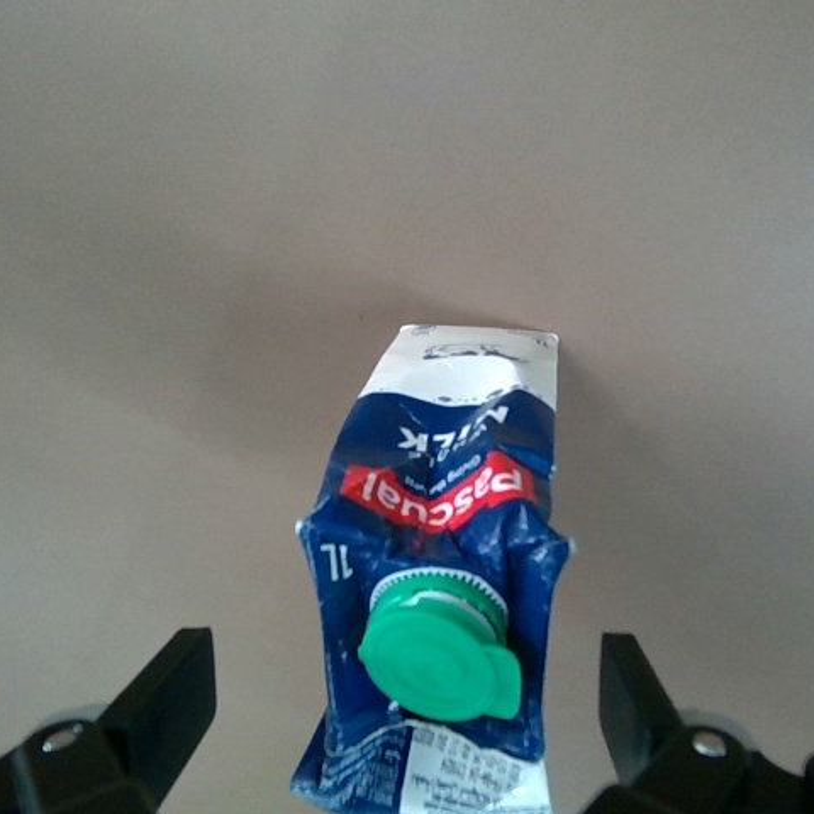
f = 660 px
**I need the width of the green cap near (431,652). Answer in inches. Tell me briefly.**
Around 1.2 inches across.

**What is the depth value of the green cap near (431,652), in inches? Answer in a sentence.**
I'd estimate 5.2 inches.

